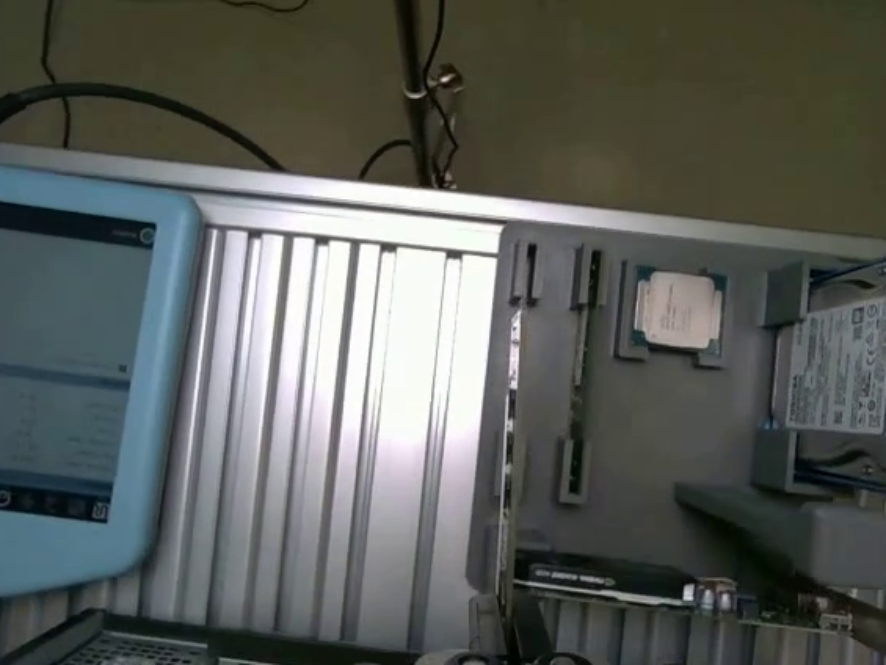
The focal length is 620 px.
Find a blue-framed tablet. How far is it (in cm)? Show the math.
Location: (74, 267)
Endpoints: (77, 178), (77, 582)
Size in the image = 582 − 178 = 404 px
Physical size ≈ 21.6 cm
Depth = focal length × physical size / size in the image = 620 × 21.6 / 404 = 33.1 cm
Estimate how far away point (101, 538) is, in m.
0.32
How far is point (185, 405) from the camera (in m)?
0.36
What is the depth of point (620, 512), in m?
0.36
